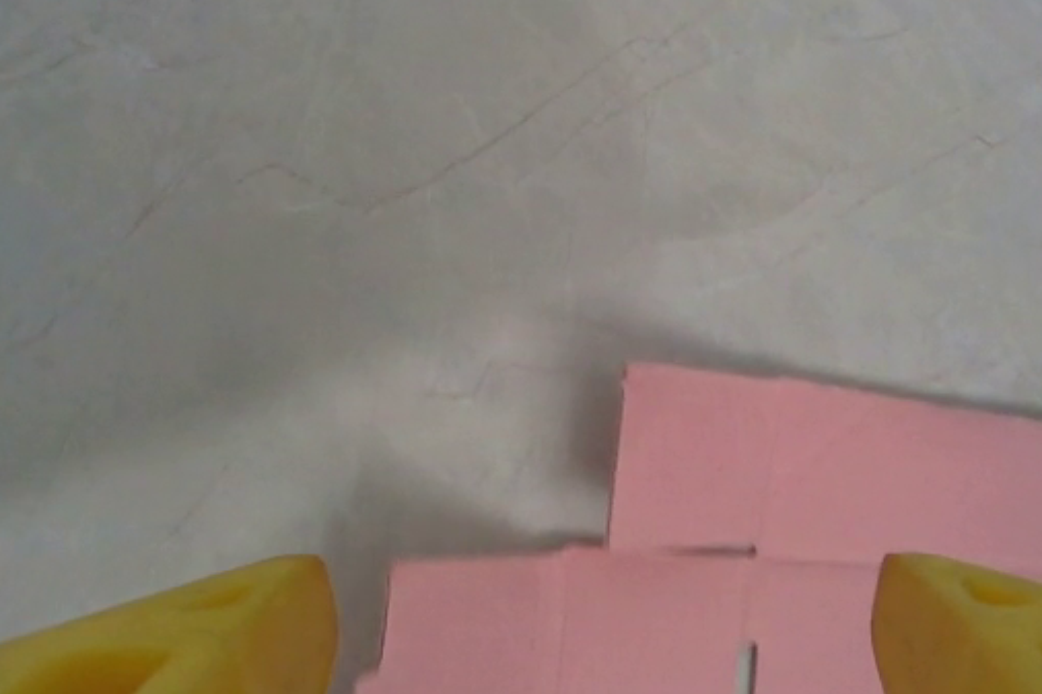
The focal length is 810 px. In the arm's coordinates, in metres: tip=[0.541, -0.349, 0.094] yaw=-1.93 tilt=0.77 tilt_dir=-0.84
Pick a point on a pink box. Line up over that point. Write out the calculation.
Pink box: at (577, 666)
Going straight down, the gripper lands at: (461, 550)
Error right in the image: about 0.025 m
Error up in the image: about -0.023 m
Image right, in the arm's axes = (cos(yaw), sin(yaw)) = (cos(-1.93), sin(-1.93)) = (-0.352, -0.936)
Image up, in the arm's axes = (-sin(yaw), cos(yaw)) = (0.936, -0.352)
Move = error right * image right + error up * image up = 0.025 * (-0.352, -0.936) + (-0.023) * (0.936, -0.352) = (-0.030, -0.015) m
Goal = tip + move = (0.541, -0.349) + (-0.030, -0.015) = (0.511, -0.364) m
Length of the move = sqrt((-0.030)^2 + (-0.015)^2) = 0.034 m
Already lined up (within 0.02 m)? 0.034 >= 0.02, so no
